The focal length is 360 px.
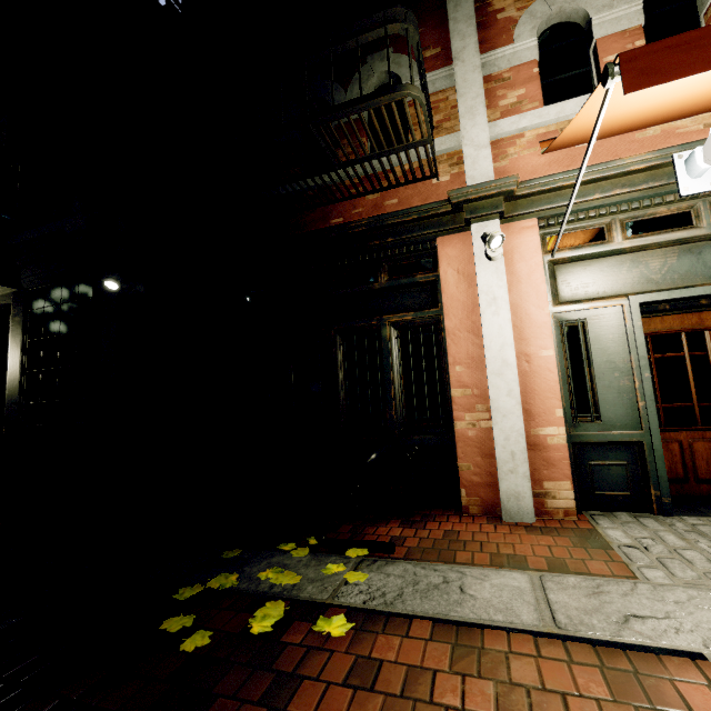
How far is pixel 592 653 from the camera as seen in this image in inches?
67.2

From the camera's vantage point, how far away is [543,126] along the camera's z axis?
3.88 m

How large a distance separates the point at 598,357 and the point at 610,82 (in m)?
2.52

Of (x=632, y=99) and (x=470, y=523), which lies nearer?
(x=632, y=99)

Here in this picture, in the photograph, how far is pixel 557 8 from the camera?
3.94 meters

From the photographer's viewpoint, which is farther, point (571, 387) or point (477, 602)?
point (571, 387)

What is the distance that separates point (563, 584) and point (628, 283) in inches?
118

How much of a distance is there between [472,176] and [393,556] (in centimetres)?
388

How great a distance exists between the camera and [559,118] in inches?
149

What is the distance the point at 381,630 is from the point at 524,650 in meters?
0.73

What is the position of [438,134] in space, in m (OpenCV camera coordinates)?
(0.99, -2.64, 4.26)

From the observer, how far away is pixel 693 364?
169 inches

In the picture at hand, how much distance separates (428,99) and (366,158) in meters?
0.94

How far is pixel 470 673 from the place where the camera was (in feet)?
5.36

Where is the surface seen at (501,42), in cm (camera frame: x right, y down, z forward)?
(169, -363, 412)

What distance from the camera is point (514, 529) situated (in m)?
3.28

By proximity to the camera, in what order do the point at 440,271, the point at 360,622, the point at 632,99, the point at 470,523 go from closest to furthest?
the point at 360,622
the point at 632,99
the point at 470,523
the point at 440,271

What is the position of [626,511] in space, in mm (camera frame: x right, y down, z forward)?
(2634, 1520, 3461)

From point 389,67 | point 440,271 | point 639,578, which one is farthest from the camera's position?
point 440,271

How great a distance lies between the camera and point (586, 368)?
3.68m

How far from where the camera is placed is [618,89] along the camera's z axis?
2.31 m

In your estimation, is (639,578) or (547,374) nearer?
(639,578)

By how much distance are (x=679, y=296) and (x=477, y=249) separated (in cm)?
194
